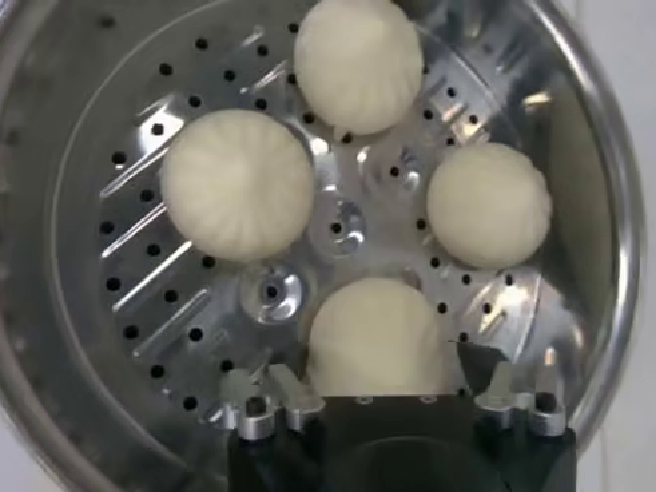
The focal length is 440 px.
i need the depth for point <119, 242>
Measure in cm.
Answer:
22.9
Is point <75, 316> at less than 40 cm from the camera? Yes or no?
Answer:
Yes.
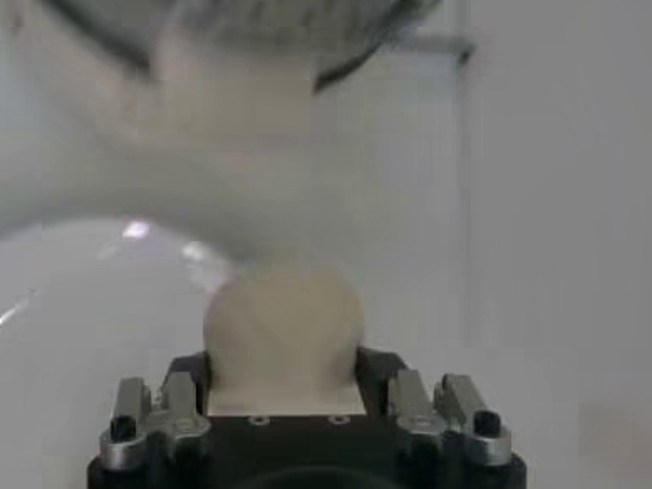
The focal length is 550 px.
i need the depth for point <51, 439>
Measure in cm.
Answer:
37.5
Is point <533, 32> at less than 50 cm from the camera? Yes or no?
Answer:
No.
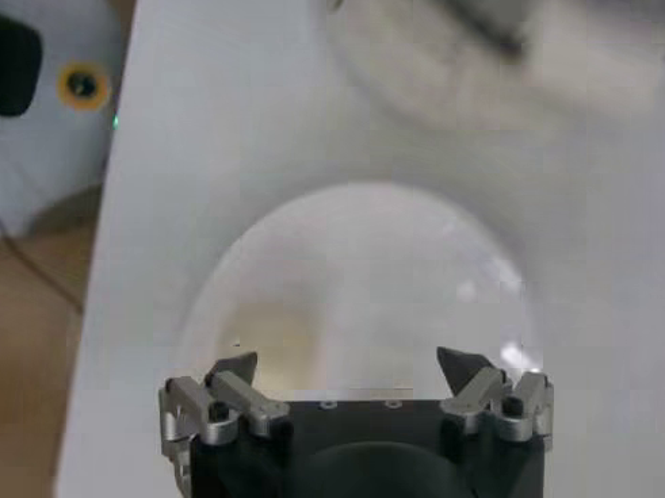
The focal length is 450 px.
i need the depth for point <611, 353>
Measure in cm.
Answer:
45.0
Is point <211, 387> at less than 13 cm from the camera? Yes or no?
Answer:
No.
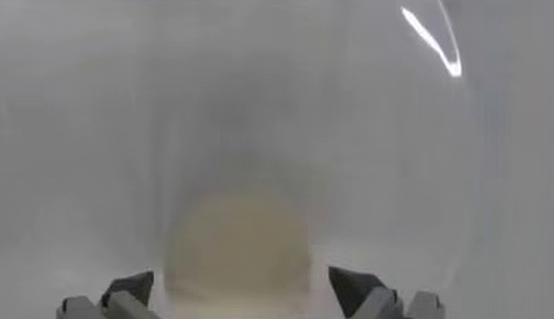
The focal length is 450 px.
i need the depth for point <435, 61>
Measure in cm.
Answer:
27.1
Is point <244, 158> at less than 33 cm from the camera? Yes or no?
Answer:
Yes.
